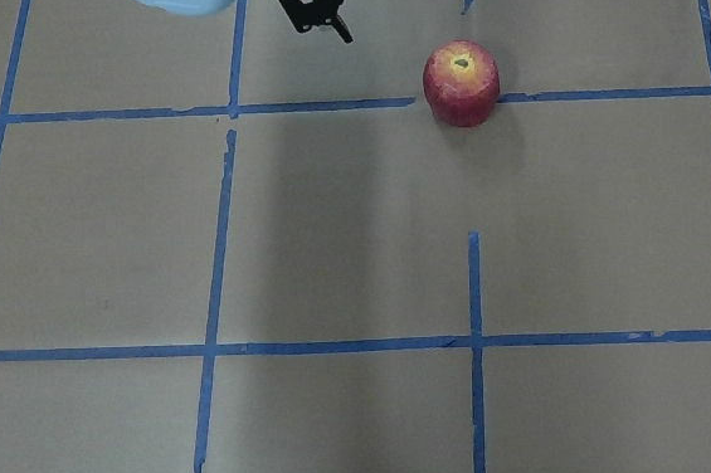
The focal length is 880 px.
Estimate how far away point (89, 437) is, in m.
0.77
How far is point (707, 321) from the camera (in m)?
0.78
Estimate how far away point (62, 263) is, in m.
0.84
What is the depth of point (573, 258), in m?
0.81
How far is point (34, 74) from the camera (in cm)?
92.3
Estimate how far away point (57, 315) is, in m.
0.81
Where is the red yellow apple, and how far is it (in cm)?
(461, 77), 83.1 cm
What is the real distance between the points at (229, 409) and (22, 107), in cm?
38.7
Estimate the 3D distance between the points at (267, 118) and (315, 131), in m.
0.05
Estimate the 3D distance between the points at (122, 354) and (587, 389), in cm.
41.8
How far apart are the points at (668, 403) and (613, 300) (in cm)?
9.8
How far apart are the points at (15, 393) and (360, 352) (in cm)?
31.2
